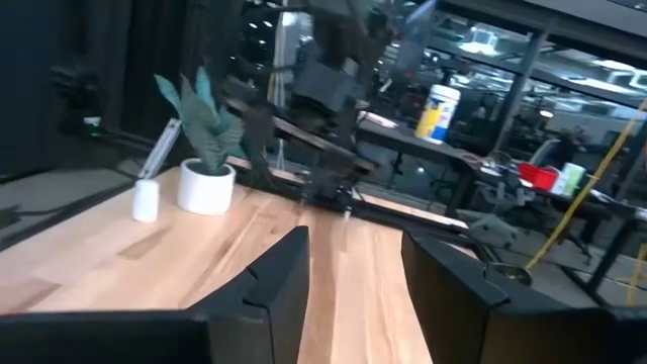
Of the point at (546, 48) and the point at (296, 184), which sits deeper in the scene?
point at (546, 48)
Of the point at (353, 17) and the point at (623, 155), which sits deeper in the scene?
point at (623, 155)
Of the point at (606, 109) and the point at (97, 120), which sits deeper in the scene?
point at (606, 109)
